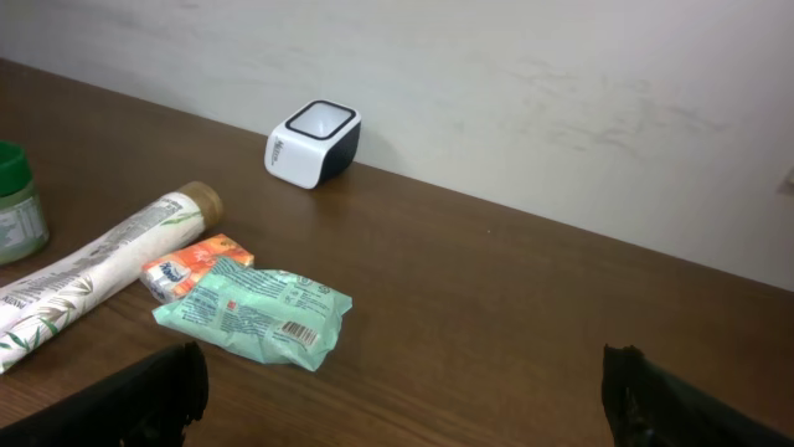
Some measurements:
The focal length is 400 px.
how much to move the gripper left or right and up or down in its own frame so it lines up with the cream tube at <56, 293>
left: 9.1 inches; down: 3.4 inches

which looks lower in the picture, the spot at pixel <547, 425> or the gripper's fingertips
the spot at pixel <547, 425>

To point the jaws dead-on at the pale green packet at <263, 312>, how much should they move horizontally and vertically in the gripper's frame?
left: 3.7 inches; down: 4.3 inches

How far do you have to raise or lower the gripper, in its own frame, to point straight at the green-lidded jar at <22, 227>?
down: 2.6 inches

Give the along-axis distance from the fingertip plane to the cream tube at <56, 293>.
about 6.1 inches

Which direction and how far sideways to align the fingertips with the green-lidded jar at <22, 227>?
left: 11.7 inches

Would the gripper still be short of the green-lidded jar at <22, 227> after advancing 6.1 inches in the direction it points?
yes

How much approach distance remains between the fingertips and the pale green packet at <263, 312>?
about 6.5 inches

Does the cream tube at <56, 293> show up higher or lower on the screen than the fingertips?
higher

